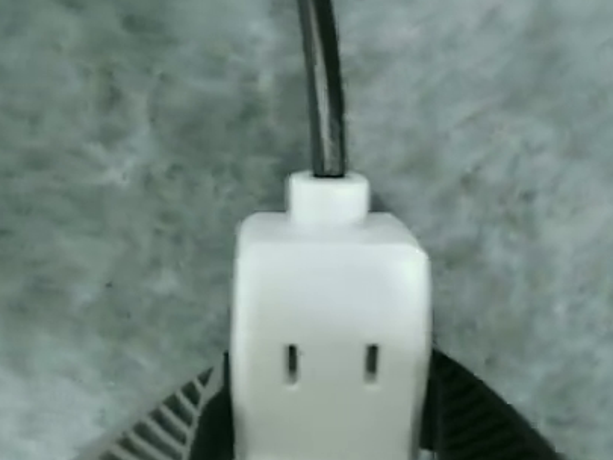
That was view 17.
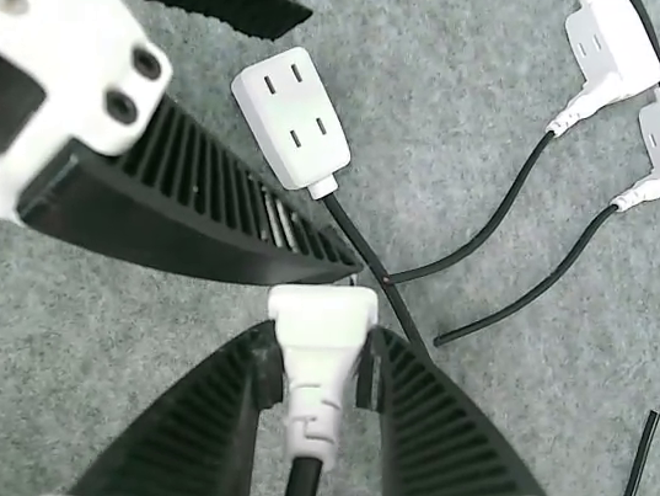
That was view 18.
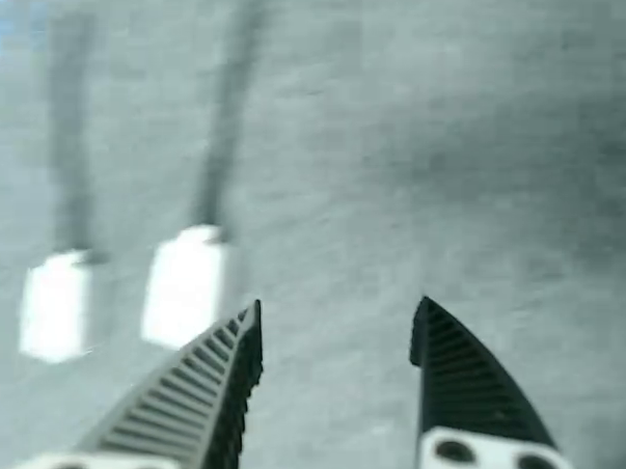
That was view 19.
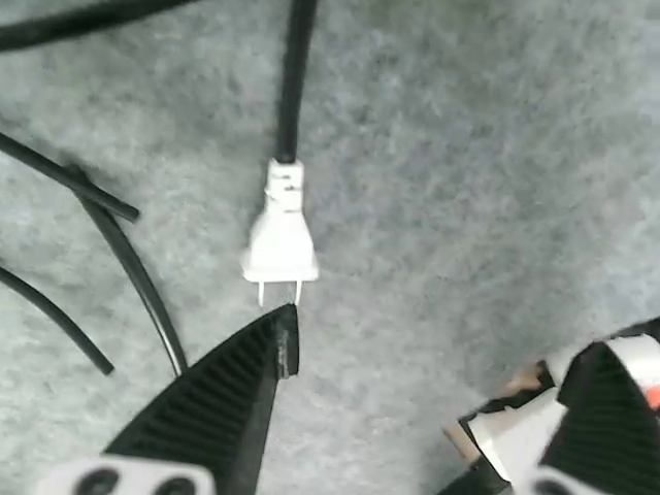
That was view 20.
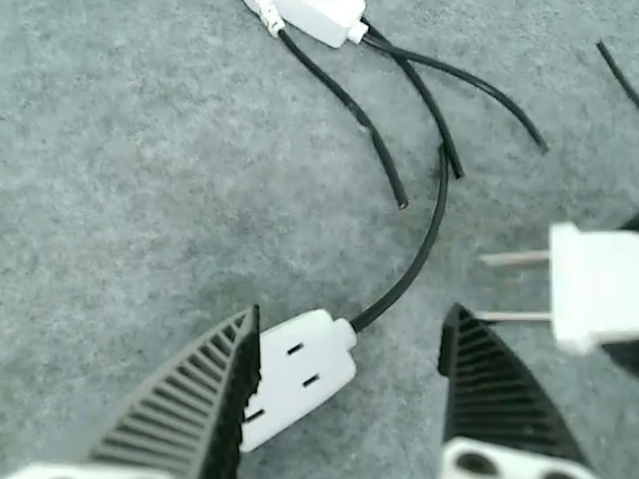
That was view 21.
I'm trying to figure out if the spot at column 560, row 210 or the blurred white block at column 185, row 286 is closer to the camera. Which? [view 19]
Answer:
the spot at column 560, row 210
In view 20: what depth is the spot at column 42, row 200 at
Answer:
136mm
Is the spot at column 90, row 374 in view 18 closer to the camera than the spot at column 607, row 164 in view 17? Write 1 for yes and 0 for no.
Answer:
0
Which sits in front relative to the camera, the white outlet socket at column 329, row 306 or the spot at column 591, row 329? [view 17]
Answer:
the white outlet socket at column 329, row 306
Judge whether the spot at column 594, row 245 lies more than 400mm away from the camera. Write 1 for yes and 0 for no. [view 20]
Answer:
0
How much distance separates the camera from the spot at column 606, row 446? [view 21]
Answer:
228mm
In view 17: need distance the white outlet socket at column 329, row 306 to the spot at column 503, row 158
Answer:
41mm
